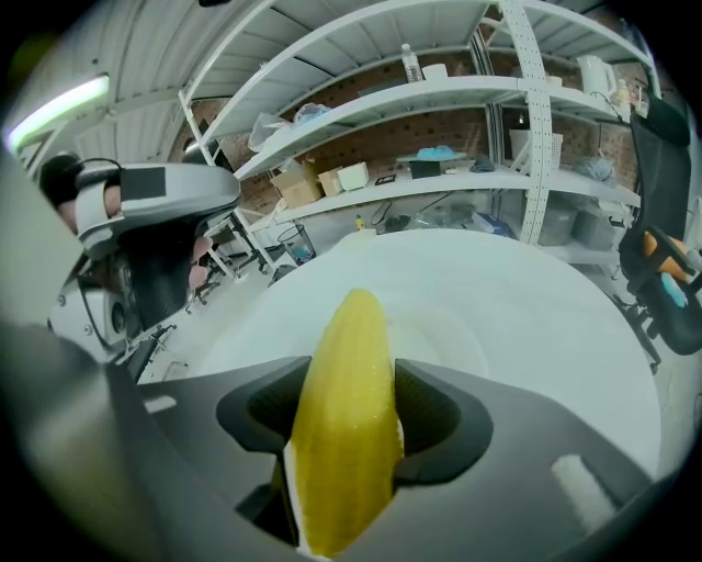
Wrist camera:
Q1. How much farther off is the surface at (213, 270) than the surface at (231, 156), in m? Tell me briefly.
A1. 1.07 m, approximately.

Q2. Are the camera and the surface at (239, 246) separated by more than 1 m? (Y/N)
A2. Y.

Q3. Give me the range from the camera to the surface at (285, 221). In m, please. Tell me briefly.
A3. Approximately 1.06 m.

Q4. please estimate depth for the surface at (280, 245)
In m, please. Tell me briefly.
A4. About 2.03 m from the camera.

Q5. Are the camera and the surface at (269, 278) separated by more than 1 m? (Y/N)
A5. Y.

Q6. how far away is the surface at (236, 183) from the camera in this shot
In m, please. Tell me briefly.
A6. 0.09 m, roughly.

